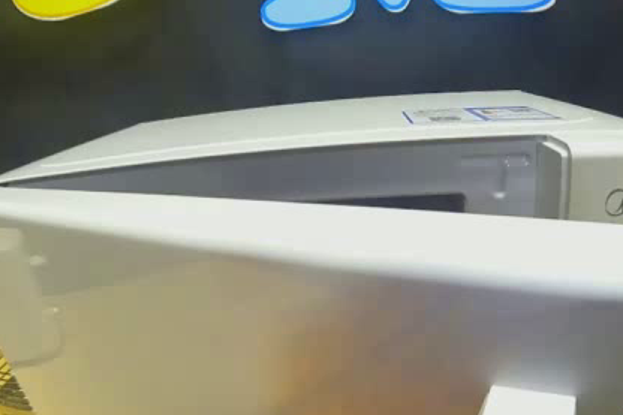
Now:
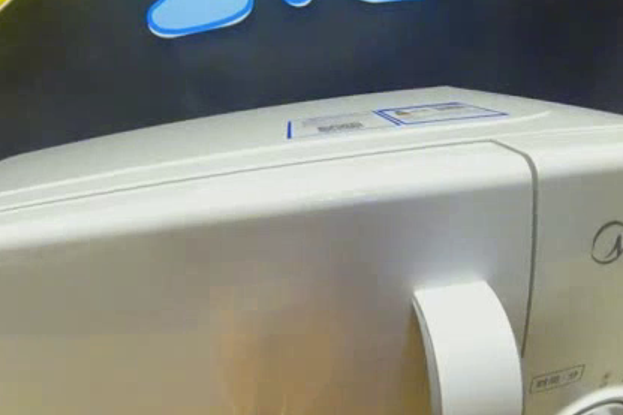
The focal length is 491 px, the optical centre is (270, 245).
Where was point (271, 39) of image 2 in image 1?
[370, 39]
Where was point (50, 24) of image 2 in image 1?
[171, 12]
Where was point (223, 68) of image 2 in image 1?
[327, 61]
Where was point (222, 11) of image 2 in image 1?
[328, 11]
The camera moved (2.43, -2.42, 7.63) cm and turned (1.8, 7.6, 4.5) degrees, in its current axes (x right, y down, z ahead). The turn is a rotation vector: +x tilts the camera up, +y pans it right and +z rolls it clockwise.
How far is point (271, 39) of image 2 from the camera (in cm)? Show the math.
In image 1: (370, 39)
Lens distortion: too large to triangulate
Depth ≈ 45.3 cm
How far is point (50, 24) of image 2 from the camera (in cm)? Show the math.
In image 1: (171, 12)
Lens distortion: too large to triangulate
Depth ≈ 45.6 cm
